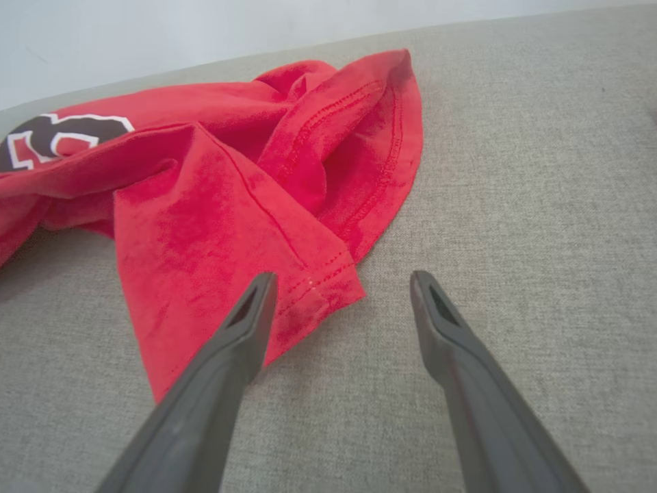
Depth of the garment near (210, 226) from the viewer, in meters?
0.132
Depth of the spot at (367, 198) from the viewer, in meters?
0.158
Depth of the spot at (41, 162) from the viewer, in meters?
0.145
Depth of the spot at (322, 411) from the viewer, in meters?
0.116
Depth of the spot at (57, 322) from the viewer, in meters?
0.167
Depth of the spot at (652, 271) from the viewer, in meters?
0.112
